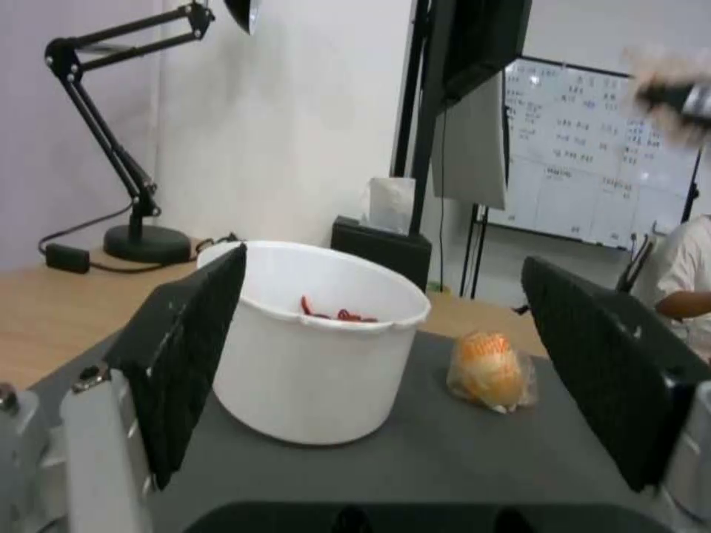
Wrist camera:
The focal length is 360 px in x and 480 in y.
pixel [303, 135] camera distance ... 817 mm
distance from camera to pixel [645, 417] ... 80 mm
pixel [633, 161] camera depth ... 2784 mm
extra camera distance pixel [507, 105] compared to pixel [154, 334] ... 2635 mm
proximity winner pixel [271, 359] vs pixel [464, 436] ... Pixel [271, 359]
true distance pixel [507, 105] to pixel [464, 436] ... 2793 mm
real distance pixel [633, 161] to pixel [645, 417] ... 3488 mm
